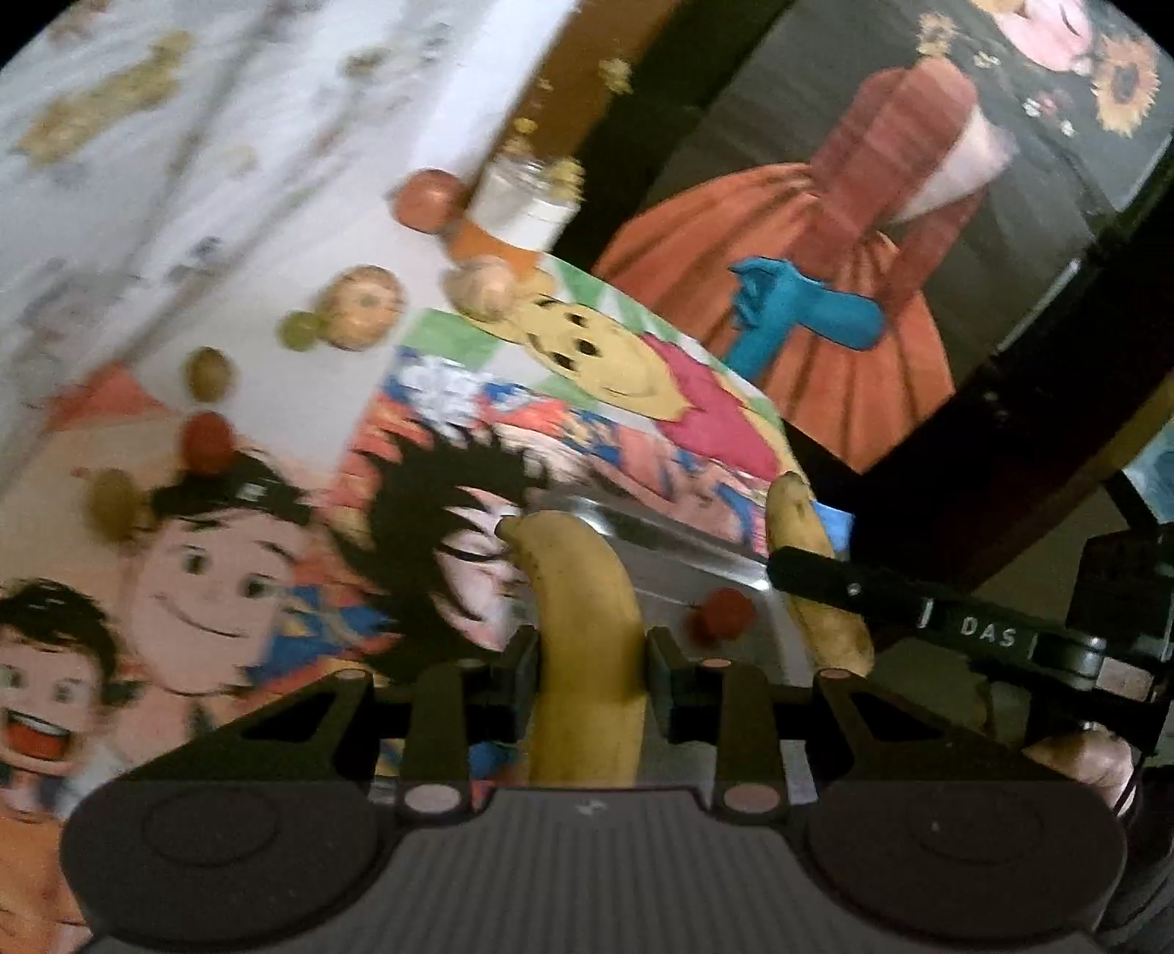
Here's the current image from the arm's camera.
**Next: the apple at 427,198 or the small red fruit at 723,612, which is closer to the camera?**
The small red fruit.

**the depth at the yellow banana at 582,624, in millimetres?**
137 millimetres.

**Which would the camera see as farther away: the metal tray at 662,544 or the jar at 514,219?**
The jar.

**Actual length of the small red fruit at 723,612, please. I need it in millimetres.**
42 millimetres.

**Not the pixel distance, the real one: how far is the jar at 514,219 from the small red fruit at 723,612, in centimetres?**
34 centimetres.

